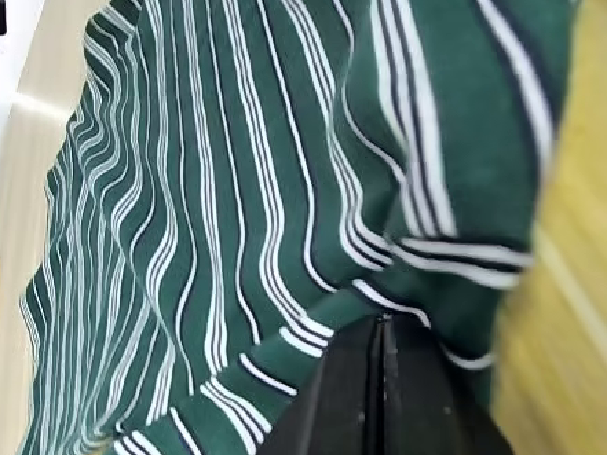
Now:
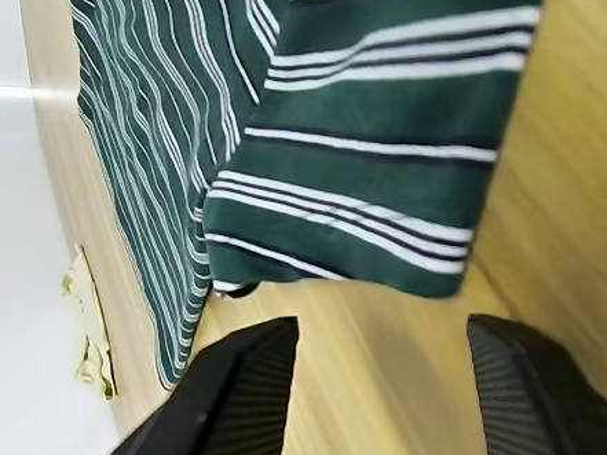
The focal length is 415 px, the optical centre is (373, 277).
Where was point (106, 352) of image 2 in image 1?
out of view
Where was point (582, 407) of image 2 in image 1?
on the gripper
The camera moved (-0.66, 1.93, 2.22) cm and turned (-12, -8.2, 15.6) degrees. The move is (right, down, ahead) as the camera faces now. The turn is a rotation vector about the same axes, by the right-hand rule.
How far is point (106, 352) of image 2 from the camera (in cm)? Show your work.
Match in image 1: out of view, so can't triangulate
Depth by eye ≈ 58.9 cm
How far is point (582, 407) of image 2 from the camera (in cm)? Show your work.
Match in image 1: it moves with the camera, so can't triangulate
Depth by eye ≈ 6.1 cm
